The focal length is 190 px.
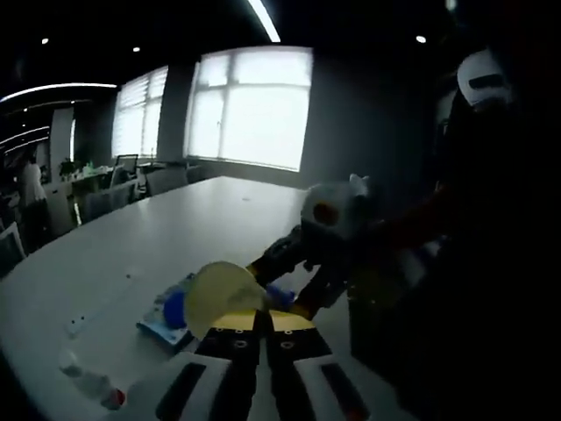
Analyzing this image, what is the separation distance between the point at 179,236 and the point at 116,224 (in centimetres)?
39.2

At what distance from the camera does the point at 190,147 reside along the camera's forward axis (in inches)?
97.46

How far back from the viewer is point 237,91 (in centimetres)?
197.8

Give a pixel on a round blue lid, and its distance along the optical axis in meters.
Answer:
[168, 314], 0.336 meters

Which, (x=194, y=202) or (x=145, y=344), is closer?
(x=145, y=344)

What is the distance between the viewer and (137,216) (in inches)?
30.37

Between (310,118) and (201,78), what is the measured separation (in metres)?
1.799

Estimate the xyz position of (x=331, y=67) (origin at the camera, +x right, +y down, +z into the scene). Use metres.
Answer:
(0.668, -1.747, 1.492)

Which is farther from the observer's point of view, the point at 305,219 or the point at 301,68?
the point at 301,68

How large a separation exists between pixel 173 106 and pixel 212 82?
73.8 cm

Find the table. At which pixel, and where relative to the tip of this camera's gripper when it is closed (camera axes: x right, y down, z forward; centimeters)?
(175, 237), offset (-37.5, 0.9, 52.8)

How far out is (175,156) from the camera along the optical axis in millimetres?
2489

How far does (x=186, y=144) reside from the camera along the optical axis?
7.860 ft

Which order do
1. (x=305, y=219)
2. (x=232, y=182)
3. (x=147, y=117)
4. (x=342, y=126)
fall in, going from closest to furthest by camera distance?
(x=305, y=219) → (x=232, y=182) → (x=342, y=126) → (x=147, y=117)

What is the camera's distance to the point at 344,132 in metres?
1.743

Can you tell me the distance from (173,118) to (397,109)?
120.65 inches

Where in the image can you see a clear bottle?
[88,383]

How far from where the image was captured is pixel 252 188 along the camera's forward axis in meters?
1.409

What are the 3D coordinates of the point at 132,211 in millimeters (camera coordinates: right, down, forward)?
(-772, -55, 811)

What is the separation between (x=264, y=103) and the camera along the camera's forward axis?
195.9 centimetres
